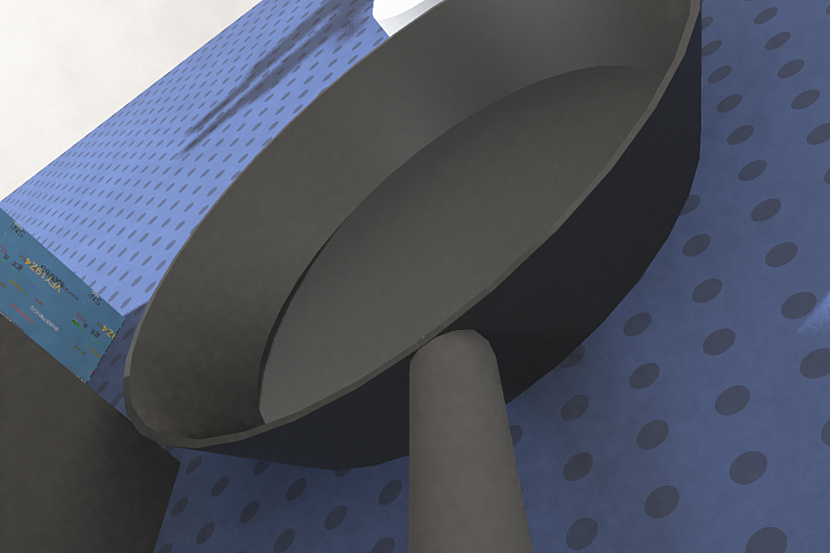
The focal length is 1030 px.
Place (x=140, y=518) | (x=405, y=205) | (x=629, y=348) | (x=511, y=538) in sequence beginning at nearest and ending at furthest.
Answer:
(x=511, y=538), (x=629, y=348), (x=140, y=518), (x=405, y=205)

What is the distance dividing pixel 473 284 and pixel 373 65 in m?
0.154

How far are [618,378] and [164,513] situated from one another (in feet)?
0.621

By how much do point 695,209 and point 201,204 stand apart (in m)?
0.396

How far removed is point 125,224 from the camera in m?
0.716

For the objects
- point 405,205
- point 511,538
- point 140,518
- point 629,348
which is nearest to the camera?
point 511,538

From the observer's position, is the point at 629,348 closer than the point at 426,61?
Yes

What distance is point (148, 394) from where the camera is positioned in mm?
353

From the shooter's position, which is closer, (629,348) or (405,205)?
(629,348)

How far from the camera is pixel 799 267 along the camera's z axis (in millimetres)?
251

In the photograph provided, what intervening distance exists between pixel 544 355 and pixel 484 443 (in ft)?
0.276

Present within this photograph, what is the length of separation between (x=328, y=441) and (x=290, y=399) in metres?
0.085

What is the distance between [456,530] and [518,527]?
1.2 centimetres

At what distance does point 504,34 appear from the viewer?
42.5 cm

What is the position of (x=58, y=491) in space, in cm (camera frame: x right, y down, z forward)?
(-11.7, 7.1, 33.7)

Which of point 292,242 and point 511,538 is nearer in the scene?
point 511,538

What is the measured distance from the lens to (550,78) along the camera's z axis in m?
0.416

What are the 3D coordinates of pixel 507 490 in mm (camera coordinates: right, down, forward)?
(17, 39, 185)

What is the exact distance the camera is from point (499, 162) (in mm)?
391

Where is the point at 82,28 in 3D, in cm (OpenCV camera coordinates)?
(-33.4, -24.9, 103.0)

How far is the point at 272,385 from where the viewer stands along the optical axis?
1.249ft

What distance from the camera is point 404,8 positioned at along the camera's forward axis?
521 mm

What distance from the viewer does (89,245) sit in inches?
29.11
